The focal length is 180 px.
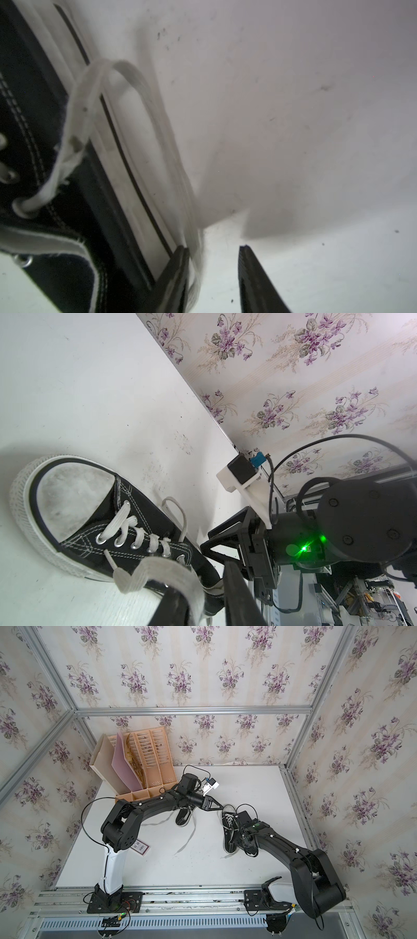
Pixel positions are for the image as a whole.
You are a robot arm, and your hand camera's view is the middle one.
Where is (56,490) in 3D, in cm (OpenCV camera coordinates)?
(-11.4, 1.5, 13.7)

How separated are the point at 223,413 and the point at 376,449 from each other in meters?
0.508

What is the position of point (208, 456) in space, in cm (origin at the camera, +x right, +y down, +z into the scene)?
(0.0, -2.7, 40.5)

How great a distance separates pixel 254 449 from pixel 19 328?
1.958 feet

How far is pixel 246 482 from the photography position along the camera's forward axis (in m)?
0.226

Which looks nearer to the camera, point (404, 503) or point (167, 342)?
point (404, 503)

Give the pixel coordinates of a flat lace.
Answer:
(159, 569)

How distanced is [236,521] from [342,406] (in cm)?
48.9

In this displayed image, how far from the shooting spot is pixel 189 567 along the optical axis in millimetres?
215

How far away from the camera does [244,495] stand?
8.82 inches

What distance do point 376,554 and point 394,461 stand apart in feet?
2.244

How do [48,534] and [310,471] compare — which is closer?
[48,534]

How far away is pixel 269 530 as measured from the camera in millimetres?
232

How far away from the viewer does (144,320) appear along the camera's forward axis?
0.454 meters

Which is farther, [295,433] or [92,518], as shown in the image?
[295,433]

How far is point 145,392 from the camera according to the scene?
0.308 m

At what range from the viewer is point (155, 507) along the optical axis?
217mm

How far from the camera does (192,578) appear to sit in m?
0.081
